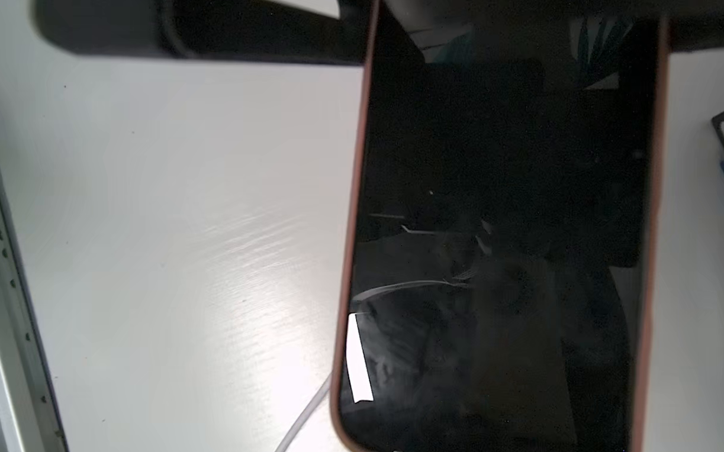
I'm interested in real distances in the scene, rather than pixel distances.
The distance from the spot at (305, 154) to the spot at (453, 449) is 7 inches.
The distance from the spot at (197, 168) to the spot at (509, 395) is 8 inches.
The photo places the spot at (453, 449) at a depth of 3 inches.
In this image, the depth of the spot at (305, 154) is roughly 9 inches.
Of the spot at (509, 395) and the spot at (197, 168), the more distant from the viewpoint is the spot at (197, 168).
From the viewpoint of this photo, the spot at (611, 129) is 3 inches away.
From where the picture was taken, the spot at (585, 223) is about 3 inches away.
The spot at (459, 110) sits 4 inches from the camera.
